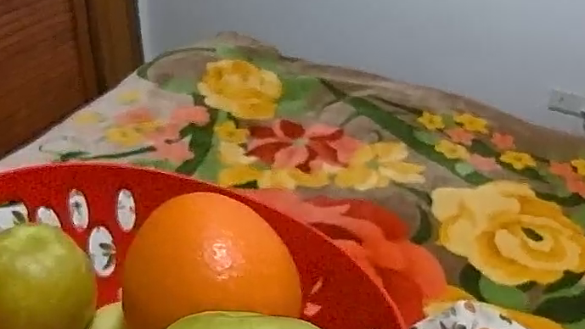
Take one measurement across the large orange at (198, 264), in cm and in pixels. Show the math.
True size: about 7.1 cm
Endpoints: (121, 282), (284, 245)
Size in the image = sqrt((284 - 121)^2 + (282 - 245)^2) = 167 px
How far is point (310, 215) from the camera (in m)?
0.853
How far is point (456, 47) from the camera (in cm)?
177.9
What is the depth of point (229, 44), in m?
1.311
